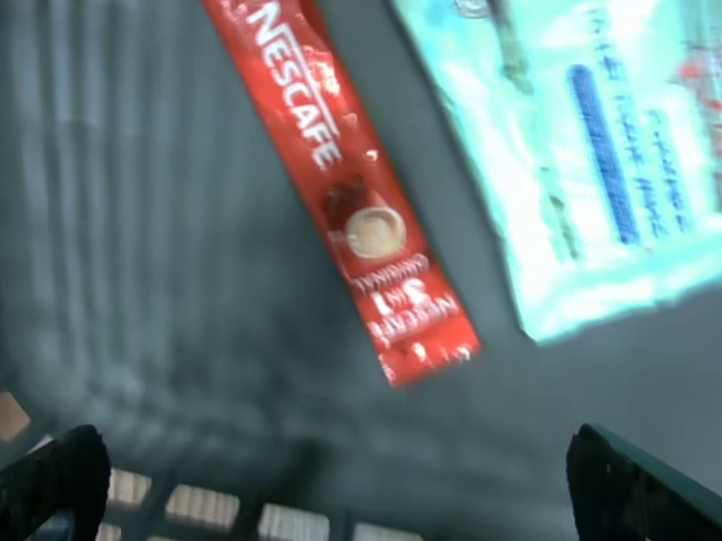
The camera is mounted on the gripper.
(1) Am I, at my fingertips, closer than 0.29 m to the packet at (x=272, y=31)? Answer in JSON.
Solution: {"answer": true}
